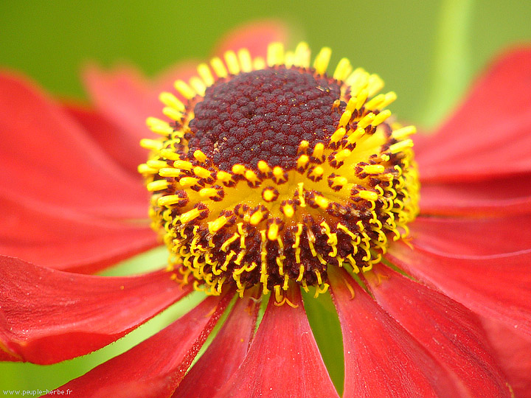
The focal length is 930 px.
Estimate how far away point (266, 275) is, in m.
0.062
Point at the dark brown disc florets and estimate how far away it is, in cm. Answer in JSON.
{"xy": [278, 172], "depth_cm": 6.2}
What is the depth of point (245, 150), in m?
0.063
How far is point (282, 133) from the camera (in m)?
0.063
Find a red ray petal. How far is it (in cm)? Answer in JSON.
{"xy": [153, 358], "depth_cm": 6.1}
